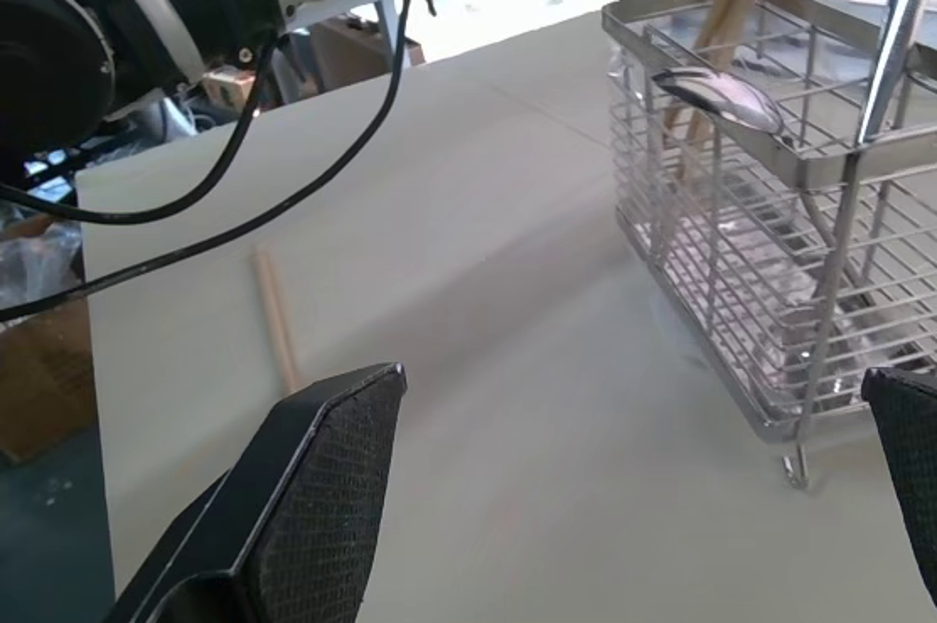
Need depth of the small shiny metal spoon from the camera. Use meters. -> 0.211 meters
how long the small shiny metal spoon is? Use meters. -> 0.040 meters
